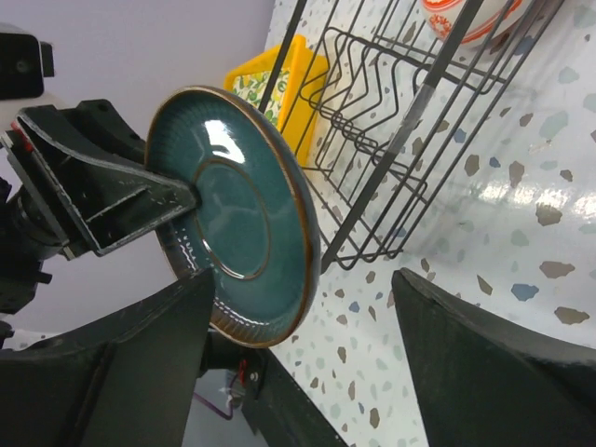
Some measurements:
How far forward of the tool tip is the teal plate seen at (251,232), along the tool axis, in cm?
4
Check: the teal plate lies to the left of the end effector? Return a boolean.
True
